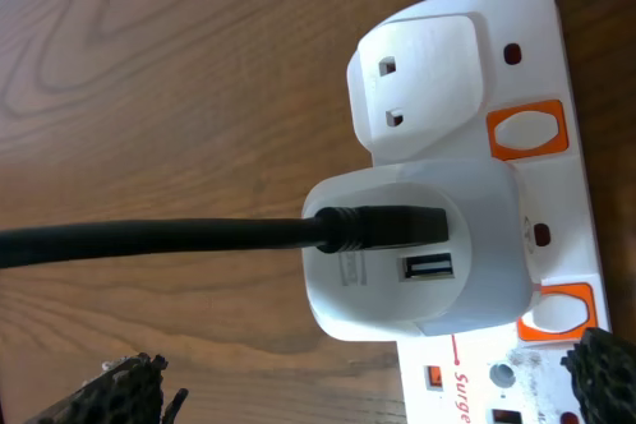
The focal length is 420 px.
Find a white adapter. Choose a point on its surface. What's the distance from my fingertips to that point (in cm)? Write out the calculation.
Where the fingertips would meet: at (350, 379), depth: about 9.5 cm
White adapter: at (406, 273), depth: about 11.0 cm
Forward = object depth - fingertip depth = 11.0 - 9.5 = 1.5 cm
Right of the fingertips: about 1.5 cm
Down from the fingertips: about -2.3 cm
Total distance = sqrt(forward^2 + right^2 + down^2) = sqrt(1.5^2 + 1.5^2 + (-2.3)^2) = 3.1 cm
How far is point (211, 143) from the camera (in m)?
0.24
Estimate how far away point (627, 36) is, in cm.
12.7
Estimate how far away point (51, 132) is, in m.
0.36
